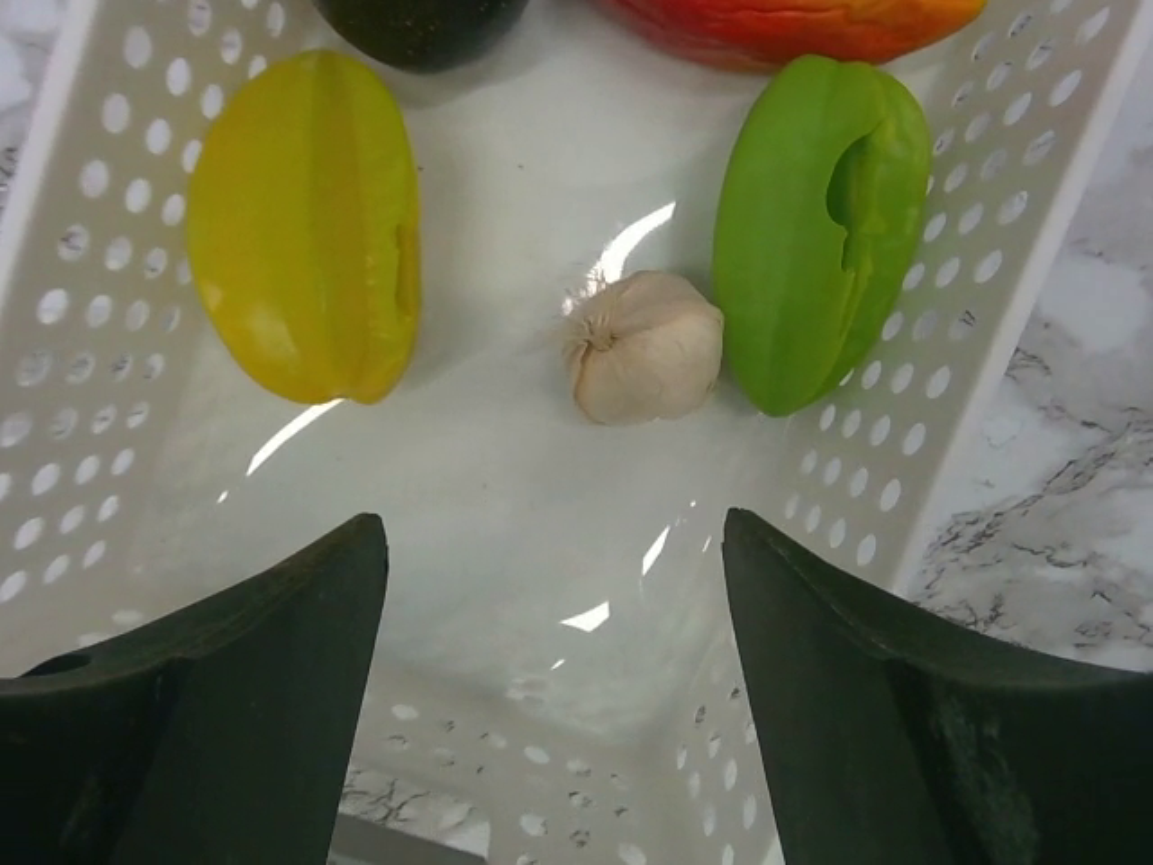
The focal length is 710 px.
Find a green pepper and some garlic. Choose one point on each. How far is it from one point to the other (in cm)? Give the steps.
Green pepper: at (820, 226), depth: about 18.6 cm
Garlic: at (645, 346), depth: about 18.9 cm
Offset across the image: about 5.6 cm
Depth offset = 18.9 - 18.6 = 0.3 cm
Total distance = sqrt(offset across the image^2 + depth offset^2) = sqrt(5.6^2 + 0.3^2) = 5.6 cm
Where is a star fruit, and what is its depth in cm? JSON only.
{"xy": [307, 226], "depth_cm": 17.6}
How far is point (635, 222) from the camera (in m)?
0.227
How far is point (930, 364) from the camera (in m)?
0.178
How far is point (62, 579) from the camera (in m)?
0.196
